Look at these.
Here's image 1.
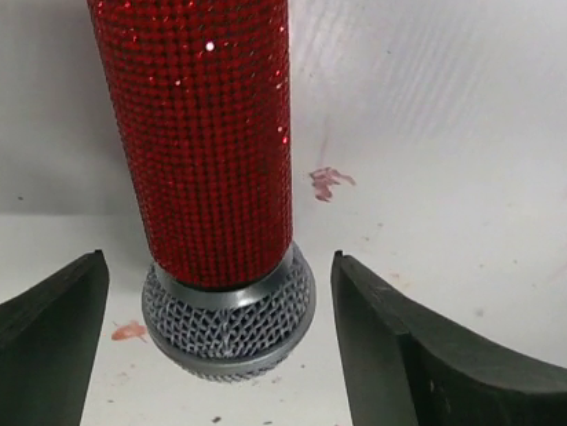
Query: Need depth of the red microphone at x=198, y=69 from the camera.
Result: About 99 mm
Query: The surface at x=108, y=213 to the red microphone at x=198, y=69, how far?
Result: About 79 mm
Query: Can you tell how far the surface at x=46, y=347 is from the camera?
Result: About 99 mm
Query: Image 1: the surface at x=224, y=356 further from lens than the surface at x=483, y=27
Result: Nope
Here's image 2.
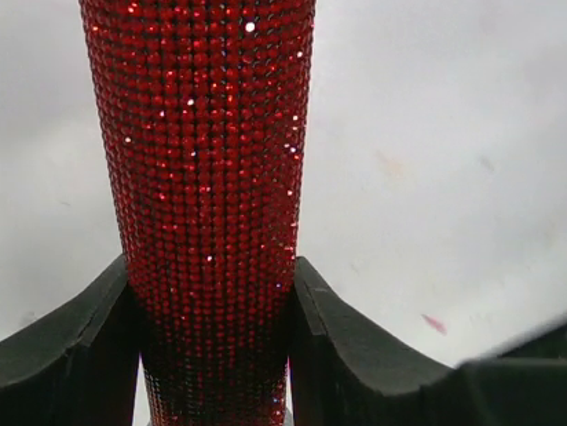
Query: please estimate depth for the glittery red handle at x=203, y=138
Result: About 82 mm
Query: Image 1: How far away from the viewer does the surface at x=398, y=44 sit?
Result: About 158 mm
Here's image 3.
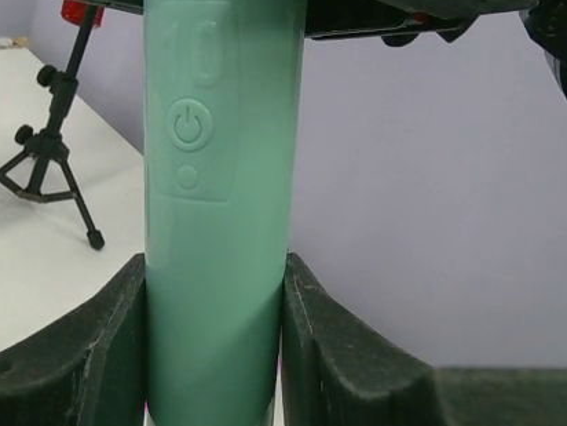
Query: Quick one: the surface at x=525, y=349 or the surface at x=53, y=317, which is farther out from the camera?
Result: The surface at x=525, y=349
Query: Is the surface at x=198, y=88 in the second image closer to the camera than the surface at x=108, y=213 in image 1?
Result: Yep
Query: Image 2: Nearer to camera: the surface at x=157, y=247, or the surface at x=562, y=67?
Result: The surface at x=157, y=247
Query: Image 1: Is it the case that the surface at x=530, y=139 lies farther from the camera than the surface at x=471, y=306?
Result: Nope
